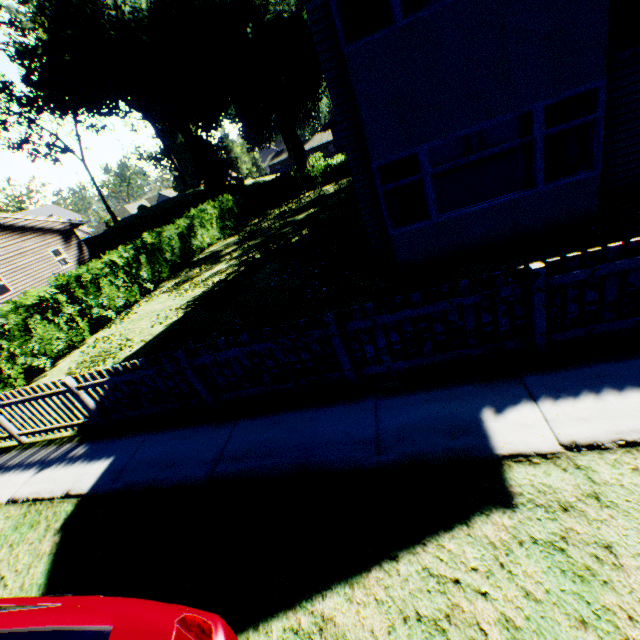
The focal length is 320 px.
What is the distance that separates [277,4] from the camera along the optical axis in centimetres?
3086

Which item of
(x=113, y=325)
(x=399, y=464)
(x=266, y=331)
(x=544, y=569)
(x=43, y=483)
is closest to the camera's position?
(x=544, y=569)

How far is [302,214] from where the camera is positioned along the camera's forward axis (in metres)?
20.4

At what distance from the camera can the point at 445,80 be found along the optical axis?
19.1 ft

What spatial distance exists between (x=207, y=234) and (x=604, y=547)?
2261cm

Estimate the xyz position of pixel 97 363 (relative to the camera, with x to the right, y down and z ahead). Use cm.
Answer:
(-671, 131, 965)

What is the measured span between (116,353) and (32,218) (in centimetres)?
2114

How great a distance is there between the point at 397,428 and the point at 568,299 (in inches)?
100

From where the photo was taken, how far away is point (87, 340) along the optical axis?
12422 millimetres

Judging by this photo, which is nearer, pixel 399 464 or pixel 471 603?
pixel 471 603

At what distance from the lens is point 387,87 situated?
5984 millimetres

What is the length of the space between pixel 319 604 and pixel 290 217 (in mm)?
20280

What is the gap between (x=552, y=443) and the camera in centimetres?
310

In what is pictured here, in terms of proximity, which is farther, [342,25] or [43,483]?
[342,25]

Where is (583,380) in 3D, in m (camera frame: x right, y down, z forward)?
(2.93, 0.67, 3.55)

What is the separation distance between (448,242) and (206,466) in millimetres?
6534

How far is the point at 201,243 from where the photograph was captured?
21531mm

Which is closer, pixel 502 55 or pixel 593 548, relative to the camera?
pixel 593 548

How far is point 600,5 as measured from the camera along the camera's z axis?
5082 mm

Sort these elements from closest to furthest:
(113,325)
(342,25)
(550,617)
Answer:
(550,617) < (342,25) < (113,325)

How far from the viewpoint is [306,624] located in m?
2.55

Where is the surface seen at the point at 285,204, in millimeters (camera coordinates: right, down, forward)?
(-3037, -10168, 28172)

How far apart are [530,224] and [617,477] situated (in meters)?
5.74
